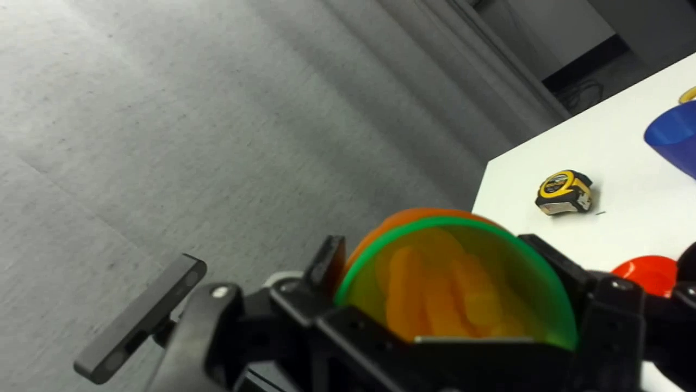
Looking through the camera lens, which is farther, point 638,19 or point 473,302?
point 638,19

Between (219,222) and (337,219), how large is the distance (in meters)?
0.370

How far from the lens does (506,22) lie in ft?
9.747

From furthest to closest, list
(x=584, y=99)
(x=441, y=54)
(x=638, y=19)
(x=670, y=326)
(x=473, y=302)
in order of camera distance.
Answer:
(x=584, y=99) → (x=638, y=19) → (x=441, y=54) → (x=473, y=302) → (x=670, y=326)

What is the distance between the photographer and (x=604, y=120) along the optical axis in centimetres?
77.8

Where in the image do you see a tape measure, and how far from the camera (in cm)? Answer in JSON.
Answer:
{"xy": [565, 191], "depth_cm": 63.8}

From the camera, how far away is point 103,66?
107.2cm

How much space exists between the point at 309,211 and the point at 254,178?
0.635 feet

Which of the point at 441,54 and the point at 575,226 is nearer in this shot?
the point at 575,226

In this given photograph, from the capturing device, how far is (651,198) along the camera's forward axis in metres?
0.550

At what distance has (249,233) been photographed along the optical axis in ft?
3.593

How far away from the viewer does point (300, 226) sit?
1.187 meters

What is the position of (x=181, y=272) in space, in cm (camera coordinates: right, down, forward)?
(-21.4, 9.5, 50.7)

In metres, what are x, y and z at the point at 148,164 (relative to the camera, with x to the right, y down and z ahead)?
(-0.519, -0.085, 1.028)

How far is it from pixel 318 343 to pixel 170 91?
1208 millimetres

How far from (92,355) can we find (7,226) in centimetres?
60.2

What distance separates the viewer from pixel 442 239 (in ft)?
0.477

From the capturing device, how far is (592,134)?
776mm
